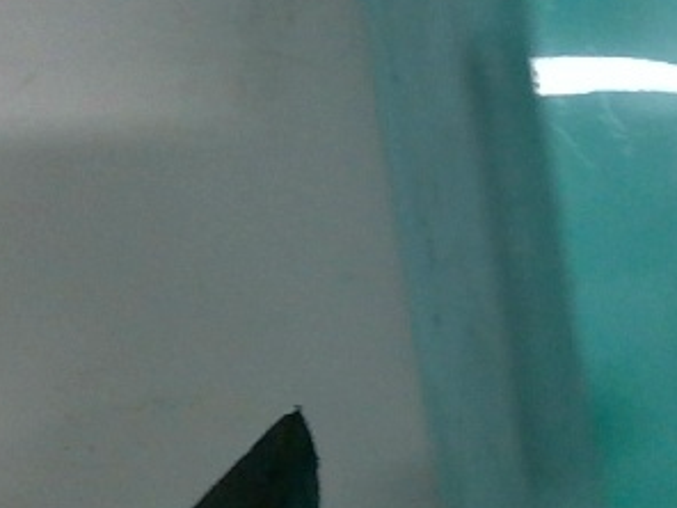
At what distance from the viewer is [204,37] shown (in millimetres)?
143

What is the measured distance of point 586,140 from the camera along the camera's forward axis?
135mm

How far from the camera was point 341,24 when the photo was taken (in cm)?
13.7

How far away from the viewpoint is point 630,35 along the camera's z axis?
13.8cm

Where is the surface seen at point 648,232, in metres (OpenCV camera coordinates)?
(0.048, -0.003, 0.139)

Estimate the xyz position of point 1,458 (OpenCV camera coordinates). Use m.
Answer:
(-0.047, 0.029, 0.144)

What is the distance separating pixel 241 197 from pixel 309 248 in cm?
1.3

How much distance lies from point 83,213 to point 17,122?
16 millimetres

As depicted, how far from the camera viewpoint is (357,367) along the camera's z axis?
0.474ft

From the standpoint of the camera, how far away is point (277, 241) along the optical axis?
0.145m

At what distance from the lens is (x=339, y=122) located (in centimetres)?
14.4

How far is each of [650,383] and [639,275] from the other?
1.7 centimetres

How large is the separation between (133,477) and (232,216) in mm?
41

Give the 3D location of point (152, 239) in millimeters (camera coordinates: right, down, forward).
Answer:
(-27, -2, 144)

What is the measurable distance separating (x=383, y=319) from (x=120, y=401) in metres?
0.040

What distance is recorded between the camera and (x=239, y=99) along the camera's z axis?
0.143 m

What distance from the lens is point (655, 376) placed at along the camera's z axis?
0.140 meters

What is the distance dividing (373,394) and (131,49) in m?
0.063
